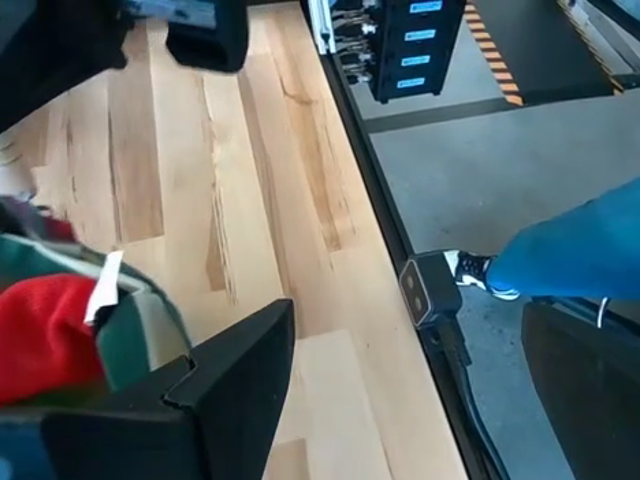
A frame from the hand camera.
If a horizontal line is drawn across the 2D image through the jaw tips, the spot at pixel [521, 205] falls above it.
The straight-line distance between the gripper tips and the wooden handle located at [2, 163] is 7.1 in.
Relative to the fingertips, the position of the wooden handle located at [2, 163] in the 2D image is higher.
